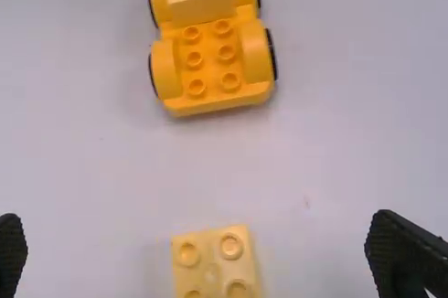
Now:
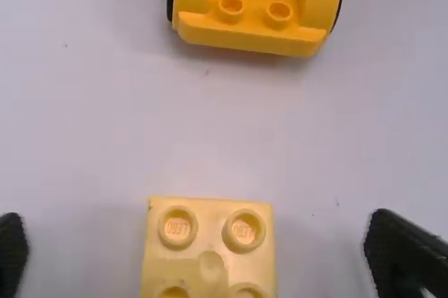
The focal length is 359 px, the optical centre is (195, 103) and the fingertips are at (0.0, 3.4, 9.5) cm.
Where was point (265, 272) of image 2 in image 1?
[248, 270]
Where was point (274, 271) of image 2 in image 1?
[255, 268]
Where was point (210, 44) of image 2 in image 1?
[193, 113]
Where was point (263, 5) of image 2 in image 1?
[218, 77]
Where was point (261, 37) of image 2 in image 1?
[223, 100]
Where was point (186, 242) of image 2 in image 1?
[195, 262]
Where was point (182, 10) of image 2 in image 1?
[165, 98]
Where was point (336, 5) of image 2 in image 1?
[269, 61]
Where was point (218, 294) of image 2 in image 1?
[220, 289]
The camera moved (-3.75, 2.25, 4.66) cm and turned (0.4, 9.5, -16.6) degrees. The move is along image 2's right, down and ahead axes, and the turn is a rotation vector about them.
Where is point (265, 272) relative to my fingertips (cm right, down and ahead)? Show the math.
Match in image 1: (248, 270)
Lens distortion: small
With the camera's turn undone = (248, 270) rotated by (-0.4, -9.5, 16.6) degrees = (139, 273)
Disparity in x = 139 - 265 = -126 px
Pixels from centre = 139 - 195 = -56 px
Depth = (focal length × move right - pixels from centre × move ahead) / disparity = (359 × (-3.75) - (-56) × 4.66) / (-126) = (-1346.25 - (-260.96)) / (-126) = -1085.29 / (-126) = 8.6 cm
Right of the camera = (x - centre x) × depth / focal length = (265 - 195) × 8.6 / 359 = 1.7 cm
Down from the camera = (y - centre y) × depth / focal length = (272 - 103) × 8.6 / 359 = 4.0 cm
From the fingertips = (right, down, depth) - fingertips = (1.7, 4.0, 8.6) - (0.0, 3.4, 9.5) = (1.7, 0.6, -0.9) cm
Would the fingertips close on that exact spot? yes
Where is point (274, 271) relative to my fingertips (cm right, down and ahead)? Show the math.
Match in image 1: (255, 268)
Lens distortion: small
With the camera's turn undone = (255, 268) rotated by (-0.4, -9.5, 16.6) degrees = (146, 272)
Disparity in x = 146 - 274 = -128 px
Pixels from centre = 146 - 195 = -49 px
Depth = (focal length × move right - pixels from centre × move ahead) / disparity = (359 × (-3.75) - (-49) × 4.66) / (-128) = (-1346.25 - (-228.34)) / (-128) = -1117.91 / (-128) = 8.7 cm
Right of the camera = (x - centre x) × depth / focal length = (274 - 195) × 8.7 / 359 = 1.9 cm
Down from the camera = (y - centre y) × depth / focal length = (271 - 103) × 8.7 / 359 = 4.1 cm
From the fingertips = (right, down, depth) - fingertips = (1.9, 4.1, 8.7) - (0.0, 3.4, 9.5) = (1.9, 0.7, -0.8) cm
Would the fingertips close on that exact spot? yes
